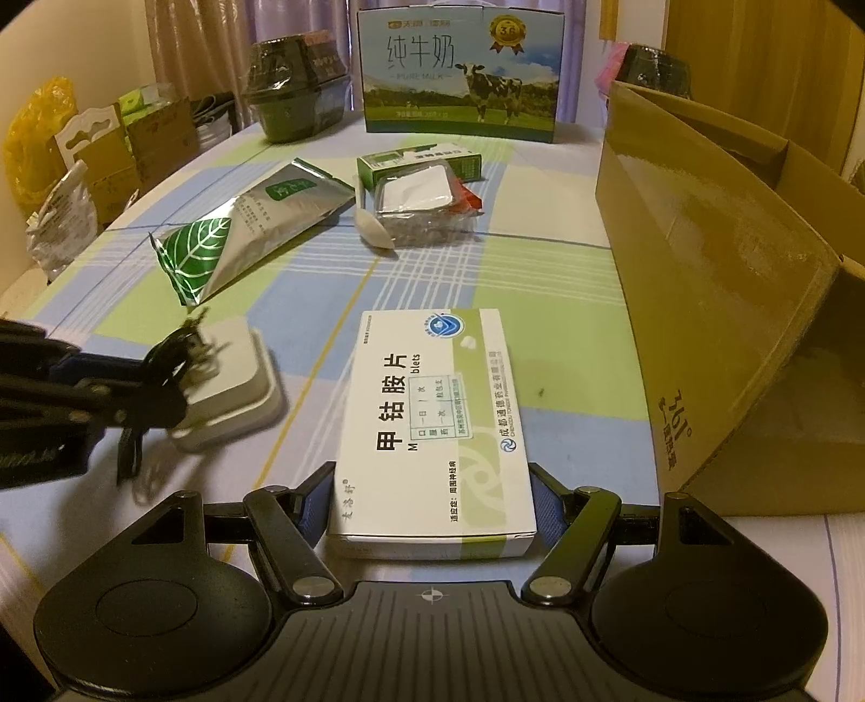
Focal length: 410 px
The real-world width of the small white box located at (431, 464) is close to six centimetres.
Out of the brown cardboard box located at (737, 240) and the spoon located at (373, 233), the one further from the camera is the spoon.
The brown cardboard box located at (737, 240) and the spoon located at (373, 233) are twenty-four centimetres apart.
In this image, the depth of the small white box located at (431, 464) is roughly thirteen centimetres.
